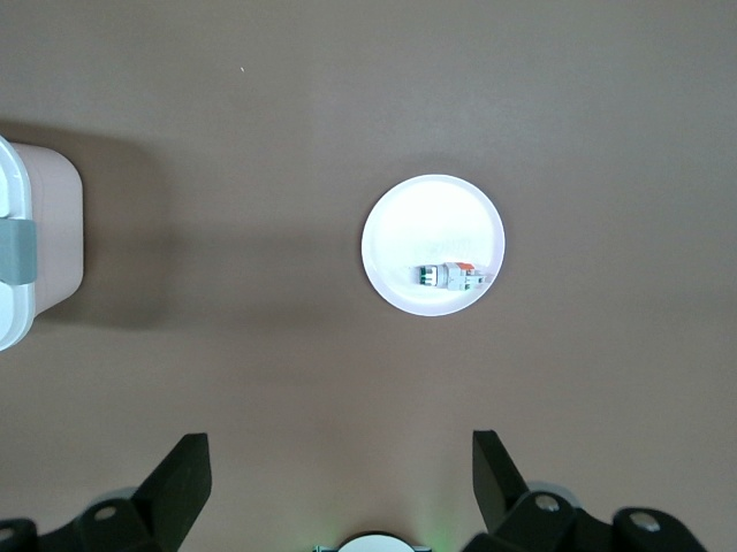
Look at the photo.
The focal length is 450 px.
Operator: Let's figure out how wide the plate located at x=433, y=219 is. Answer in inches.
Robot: Best guess: 7.3 inches.
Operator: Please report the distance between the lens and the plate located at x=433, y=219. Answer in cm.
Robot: Roughly 57.6 centimetres.
